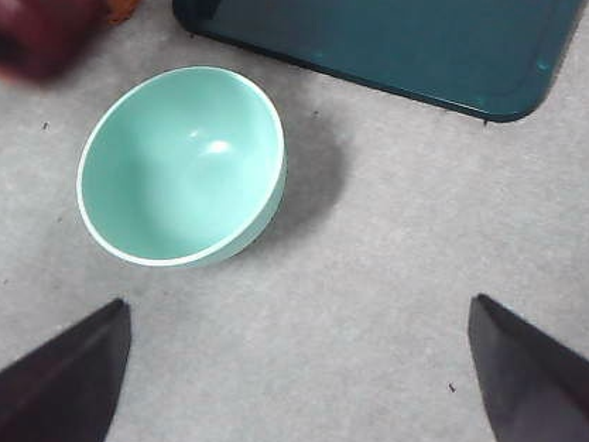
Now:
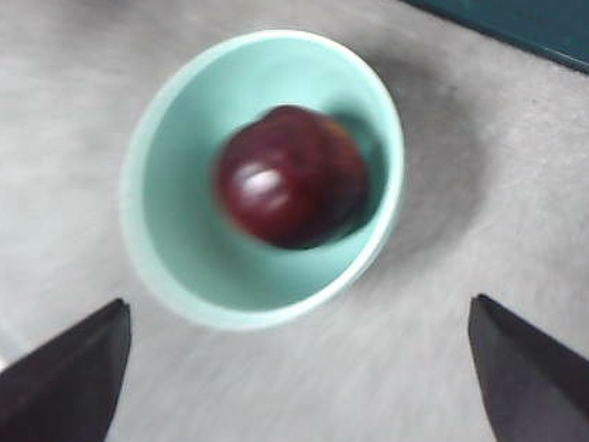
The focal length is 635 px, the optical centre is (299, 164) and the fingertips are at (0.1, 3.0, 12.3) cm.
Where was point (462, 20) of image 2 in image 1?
[317, 67]
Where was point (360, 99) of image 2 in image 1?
[253, 109]
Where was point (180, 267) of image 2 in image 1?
[113, 239]
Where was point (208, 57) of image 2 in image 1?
[138, 85]
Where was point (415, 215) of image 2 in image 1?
[296, 199]
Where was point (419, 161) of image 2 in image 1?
[296, 163]
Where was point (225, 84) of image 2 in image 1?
[150, 107]
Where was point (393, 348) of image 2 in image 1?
[286, 294]
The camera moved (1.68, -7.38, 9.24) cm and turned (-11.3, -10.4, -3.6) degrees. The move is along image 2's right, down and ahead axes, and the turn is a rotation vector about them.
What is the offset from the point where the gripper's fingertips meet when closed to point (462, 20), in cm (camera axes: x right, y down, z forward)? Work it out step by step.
In image 1: (317, 67)
Lens distortion: small
With the camera's turn undone = (317, 67) rotated by (11.3, 10.4, 3.6) degrees = (449, -66)
Disparity in y = -66 - 20 = -86 px
Pixels from centre = -66 - 164 = -230 px
Depth = (focal length * move down - pixels from centre * move ahead) / disparity = (635 * (-7.38) - (-230) * 9.24) / (-86) = (-4686.3 - (-2125.2)) / (-86) = -2561.1 / (-86) = 29.8 cm
Right of the camera = (x - centre x) * depth / focal length = (462 - 299) * 29.8 / 635 = 7.6 cm
Down from the camera = (y - centre y) * depth / focal length = (20 - 164) * 29.8 / 635 = -6.8 cm
From the fingertips = (right, down, depth) - fingertips = (7.6, -6.8, 29.8) - (0.1, 3.0, 12.3) = (7.5, -9.8, 17.5) cm
Is that point where the fingertips would close? no
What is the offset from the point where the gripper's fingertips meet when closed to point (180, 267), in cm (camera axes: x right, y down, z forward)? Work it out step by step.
In image 1: (113, 239)
Lens distortion: small
With the camera's turn undone = (113, 239) rotated by (11.3, 10.4, 3.6) degrees = (233, 105)
Disparity in y = 105 - 267 = -162 px
Pixels from centre = 105 - 164 = -59 px
Depth = (focal length * move down - pixels from centre * move ahead) / disparity = (635 * (-7.38) - (-59) * 9.24) / (-162) = (-4686.3 - (-545.16)) / (-162) = -4141.14 / (-162) = 25.6 cm
Right of the camera = (x - centre x) * depth / focal length = (180 - 299) * 25.6 / 635 = -4.8 cm
Down from the camera = (y - centre y) * depth / focal length = (267 - 164) * 25.6 / 635 = 4.2 cm
From the fingertips = (right, down, depth) - fingertips = (-4.8, 4.2, 25.6) - (0.1, 3.0, 12.3) = (-4.9, 1.2, 13.3) cm
Is that point where the fingertips would close? no
